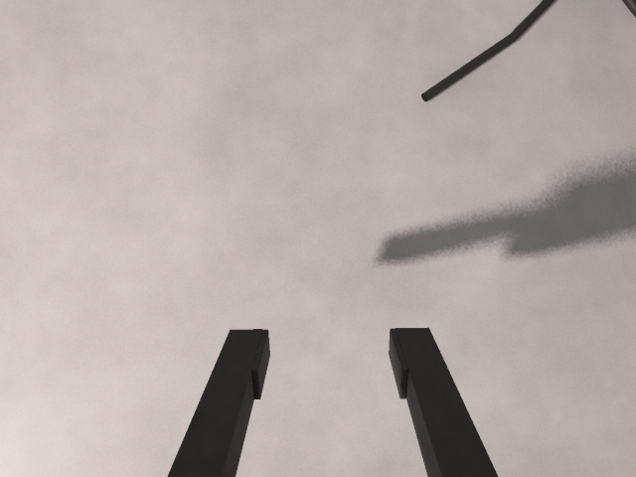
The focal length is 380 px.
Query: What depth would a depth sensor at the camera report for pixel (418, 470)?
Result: 0.178 metres
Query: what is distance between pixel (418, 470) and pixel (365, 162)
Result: 0.150 metres
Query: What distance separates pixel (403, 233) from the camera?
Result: 0.188 metres
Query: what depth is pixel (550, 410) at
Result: 0.182 metres
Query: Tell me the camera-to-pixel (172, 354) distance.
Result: 0.178 metres
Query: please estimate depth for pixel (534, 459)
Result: 0.180 metres
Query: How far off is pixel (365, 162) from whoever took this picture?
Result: 0.190 metres
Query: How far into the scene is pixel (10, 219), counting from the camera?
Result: 0.181 metres
